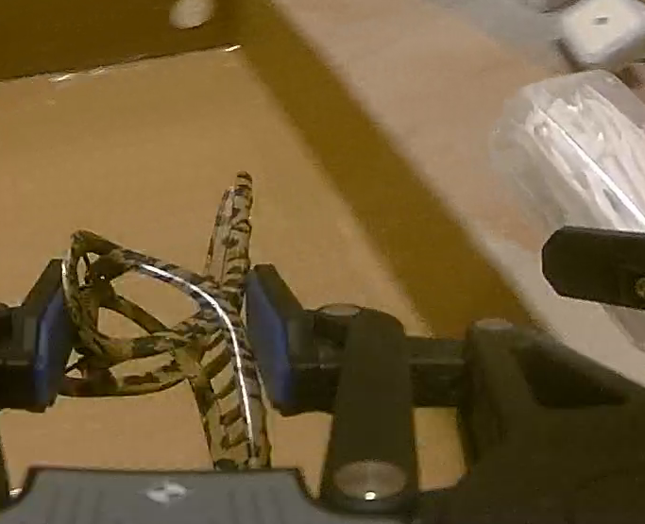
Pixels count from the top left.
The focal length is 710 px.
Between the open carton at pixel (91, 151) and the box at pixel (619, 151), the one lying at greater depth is the open carton.
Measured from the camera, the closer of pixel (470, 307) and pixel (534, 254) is pixel (470, 307).
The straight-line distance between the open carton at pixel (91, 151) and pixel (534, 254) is 24.4 centimetres.
